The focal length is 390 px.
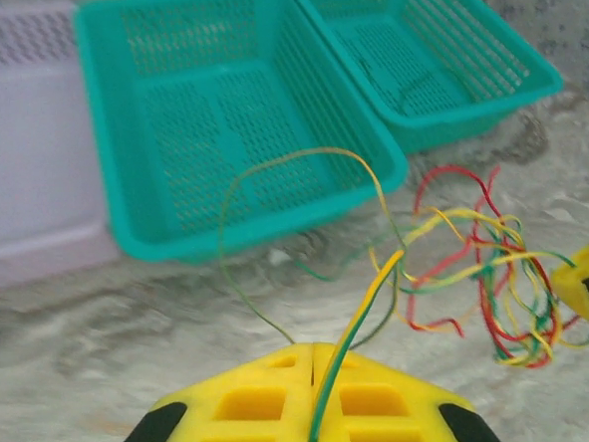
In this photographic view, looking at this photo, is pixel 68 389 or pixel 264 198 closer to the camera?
pixel 68 389

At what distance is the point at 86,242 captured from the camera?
0.341 m

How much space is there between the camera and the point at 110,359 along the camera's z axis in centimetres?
35.4

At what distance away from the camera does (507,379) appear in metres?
0.373

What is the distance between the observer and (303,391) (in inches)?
2.67

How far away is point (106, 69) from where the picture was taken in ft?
1.425

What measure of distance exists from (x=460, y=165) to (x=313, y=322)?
0.292 m

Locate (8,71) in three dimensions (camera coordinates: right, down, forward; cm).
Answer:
(-37.1, -19.5, 51.2)

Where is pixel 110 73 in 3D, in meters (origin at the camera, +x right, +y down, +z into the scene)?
(-0.209, -0.168, 0.446)

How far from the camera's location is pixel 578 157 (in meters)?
0.536

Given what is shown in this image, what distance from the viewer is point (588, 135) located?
0.561 m

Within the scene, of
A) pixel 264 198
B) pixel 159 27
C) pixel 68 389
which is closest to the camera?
pixel 68 389

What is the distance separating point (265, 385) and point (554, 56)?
88.1 centimetres

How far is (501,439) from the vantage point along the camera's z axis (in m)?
0.345

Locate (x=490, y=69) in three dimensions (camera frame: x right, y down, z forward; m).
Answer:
(0.271, -0.210, 0.526)

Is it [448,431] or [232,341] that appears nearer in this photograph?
[448,431]

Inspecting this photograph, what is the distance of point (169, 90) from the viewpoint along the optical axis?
20.78 inches

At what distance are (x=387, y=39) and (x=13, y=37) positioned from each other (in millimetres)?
521

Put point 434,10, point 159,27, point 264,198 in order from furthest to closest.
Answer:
1. point 434,10
2. point 159,27
3. point 264,198

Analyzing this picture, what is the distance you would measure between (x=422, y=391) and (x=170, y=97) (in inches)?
20.79

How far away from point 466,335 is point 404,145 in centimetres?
21.9

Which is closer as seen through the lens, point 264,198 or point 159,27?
point 264,198

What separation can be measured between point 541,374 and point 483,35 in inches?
17.21
